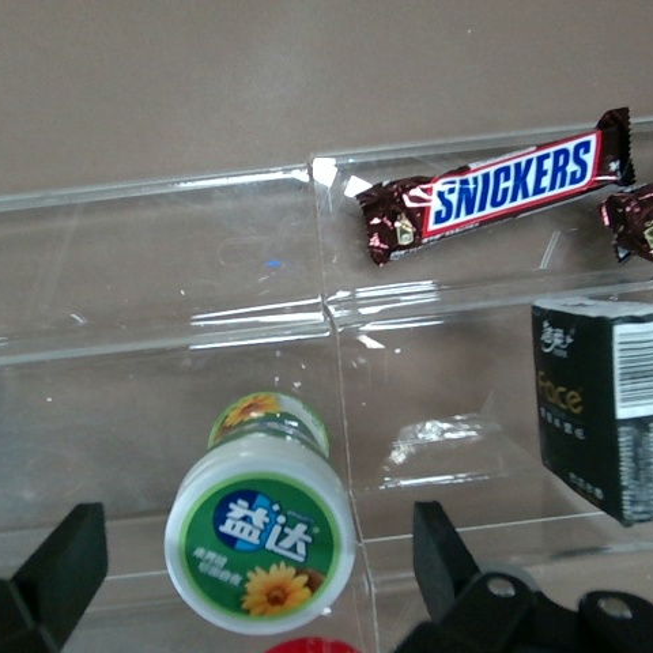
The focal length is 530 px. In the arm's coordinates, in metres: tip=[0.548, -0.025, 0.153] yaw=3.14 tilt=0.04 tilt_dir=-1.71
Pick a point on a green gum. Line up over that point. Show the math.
Green gum: at (260, 539)
Spot straight below the gripper: (264, 507)
Error right in the image ≈ -0.001 m
Error up in the image ≈ -0.005 m
Image right, in the arm's axes = (cos(yaw), sin(yaw)) = (cos(3.14), sin(3.14)) = (-1.000, 0.002)
Image up, in the arm's axes = (-sin(yaw), cos(yaw)) = (-0.002, -1.000)
Move = error right * image right + error up * image up = -0.001 * (-1.000, 0.002) + (-0.005) * (-0.002, -1.000) = (0.001, 0.005) m
Goal = tip + move = (0.548, -0.025) + (0.001, 0.005) = (0.549, -0.020) m
Length of the move = sqrt(0.001^2 + 0.005^2) = 0.005 m
Lined up already (within 0.02 m)? 0.005 < 0.02, so yes
